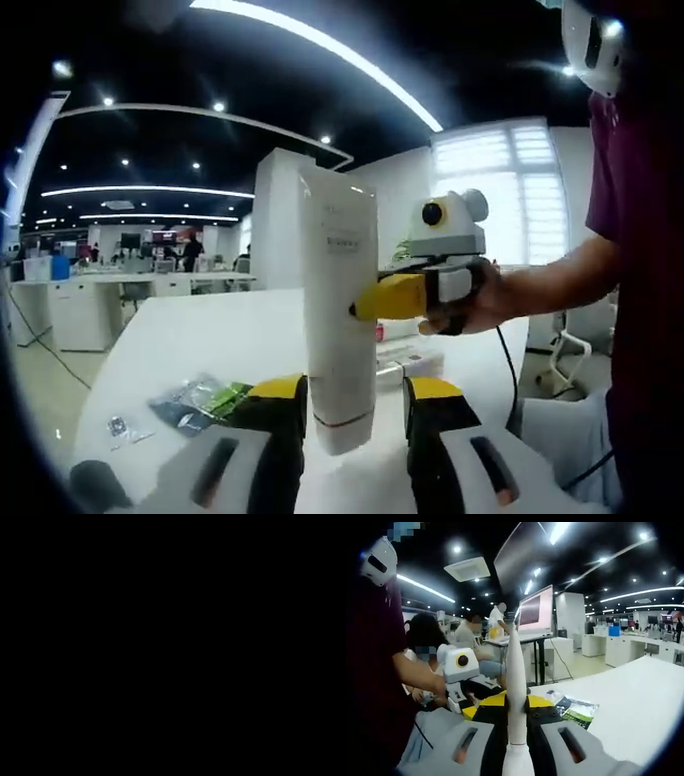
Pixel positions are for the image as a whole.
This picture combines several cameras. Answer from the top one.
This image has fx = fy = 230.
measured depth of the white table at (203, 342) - 1.2 feet
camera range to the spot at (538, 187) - 5.4 feet
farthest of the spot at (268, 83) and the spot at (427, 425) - the spot at (268, 83)
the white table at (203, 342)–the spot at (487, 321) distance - 1.5 feet
